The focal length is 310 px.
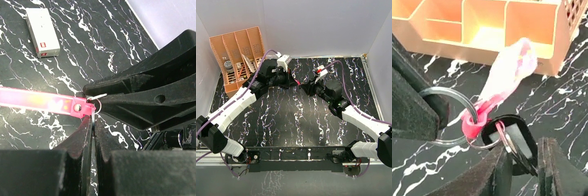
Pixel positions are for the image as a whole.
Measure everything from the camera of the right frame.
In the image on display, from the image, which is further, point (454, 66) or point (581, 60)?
point (454, 66)

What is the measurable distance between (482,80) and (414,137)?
38.3 cm

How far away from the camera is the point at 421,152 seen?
1.550 ft

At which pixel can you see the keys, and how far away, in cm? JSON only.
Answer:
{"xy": [510, 132], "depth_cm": 14.1}

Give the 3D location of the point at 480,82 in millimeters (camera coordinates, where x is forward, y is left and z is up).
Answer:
(511, 14, 25)

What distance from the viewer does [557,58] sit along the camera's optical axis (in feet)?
1.480

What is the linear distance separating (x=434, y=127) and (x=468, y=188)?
0.050 metres

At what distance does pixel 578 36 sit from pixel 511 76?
38.5 centimetres

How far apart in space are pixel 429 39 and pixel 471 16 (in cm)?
9.0

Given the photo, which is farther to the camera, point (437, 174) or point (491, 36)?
point (491, 36)

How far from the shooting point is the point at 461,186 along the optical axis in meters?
0.087

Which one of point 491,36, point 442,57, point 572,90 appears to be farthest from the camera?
point 442,57

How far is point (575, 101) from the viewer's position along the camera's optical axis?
0.424 m

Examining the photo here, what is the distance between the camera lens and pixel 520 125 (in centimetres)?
14.6

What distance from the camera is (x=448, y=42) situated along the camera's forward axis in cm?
53.2

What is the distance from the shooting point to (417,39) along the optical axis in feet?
1.859

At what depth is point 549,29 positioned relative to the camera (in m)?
0.464

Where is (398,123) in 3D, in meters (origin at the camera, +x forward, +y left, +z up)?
(0.129, 0.036, -0.010)
